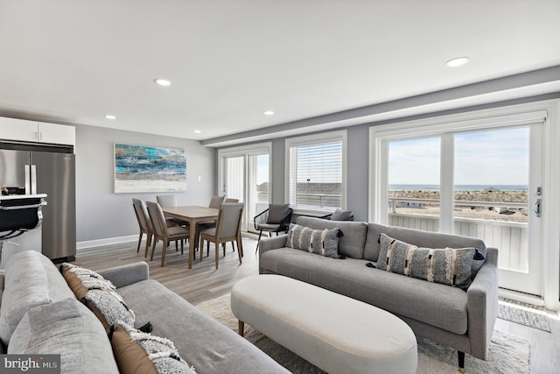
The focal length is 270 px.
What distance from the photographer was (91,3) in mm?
1591

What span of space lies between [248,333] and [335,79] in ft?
8.19

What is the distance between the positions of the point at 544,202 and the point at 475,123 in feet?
3.50

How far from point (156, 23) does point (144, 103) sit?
2097 mm

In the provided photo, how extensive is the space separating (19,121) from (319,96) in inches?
172

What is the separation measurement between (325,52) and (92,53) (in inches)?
75.2

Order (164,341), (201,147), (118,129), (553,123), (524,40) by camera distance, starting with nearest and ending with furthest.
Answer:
(164,341) < (524,40) < (553,123) < (118,129) < (201,147)

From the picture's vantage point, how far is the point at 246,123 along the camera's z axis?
15.6 feet

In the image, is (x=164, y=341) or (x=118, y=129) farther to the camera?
(x=118, y=129)

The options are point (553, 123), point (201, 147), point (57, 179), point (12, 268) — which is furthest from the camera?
point (201, 147)

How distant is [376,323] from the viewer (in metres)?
1.60

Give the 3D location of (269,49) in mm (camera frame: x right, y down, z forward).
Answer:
(-86, -1085, 2139)

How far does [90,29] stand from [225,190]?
5.19 m

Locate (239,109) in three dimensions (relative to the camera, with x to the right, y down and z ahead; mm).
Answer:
(-590, -1117, 3928)

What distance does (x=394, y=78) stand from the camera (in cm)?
270

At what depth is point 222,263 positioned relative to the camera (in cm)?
416

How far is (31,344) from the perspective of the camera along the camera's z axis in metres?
0.71

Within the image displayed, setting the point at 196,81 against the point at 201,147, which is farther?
the point at 201,147

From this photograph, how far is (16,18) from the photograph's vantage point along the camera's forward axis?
1.76 m

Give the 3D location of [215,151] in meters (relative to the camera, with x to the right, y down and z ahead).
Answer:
(-1.68, -0.92, 7.09)

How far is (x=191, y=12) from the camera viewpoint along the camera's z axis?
1686mm

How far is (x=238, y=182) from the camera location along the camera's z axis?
21.6ft
